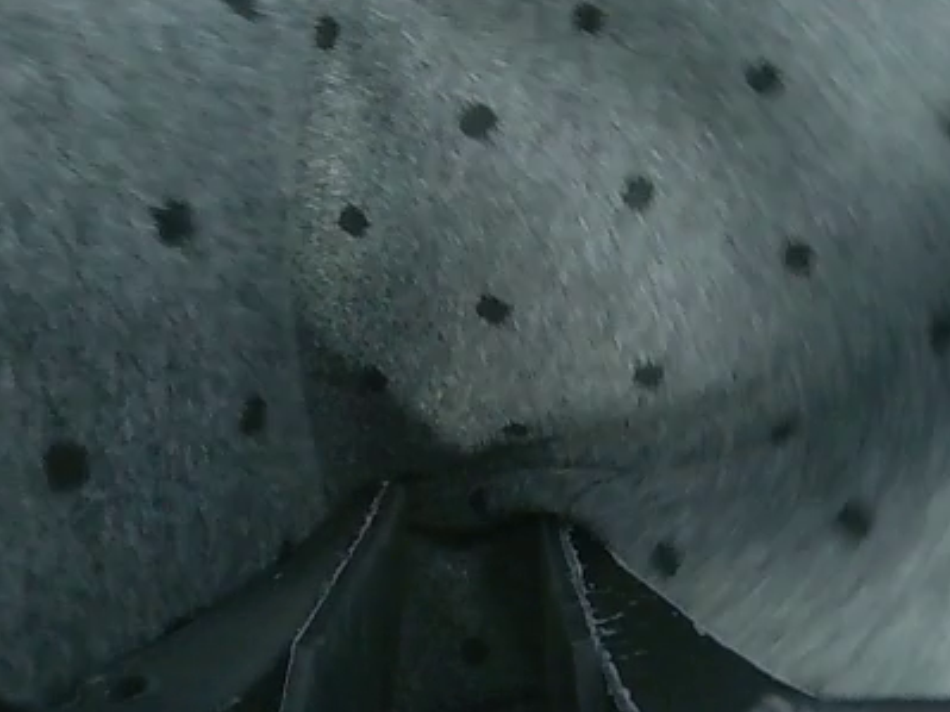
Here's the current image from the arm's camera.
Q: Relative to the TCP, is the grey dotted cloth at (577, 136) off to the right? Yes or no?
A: yes
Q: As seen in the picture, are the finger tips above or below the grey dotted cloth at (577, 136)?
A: below
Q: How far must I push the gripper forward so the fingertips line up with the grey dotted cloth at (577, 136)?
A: 0.030 metres
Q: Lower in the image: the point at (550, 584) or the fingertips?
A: the point at (550, 584)
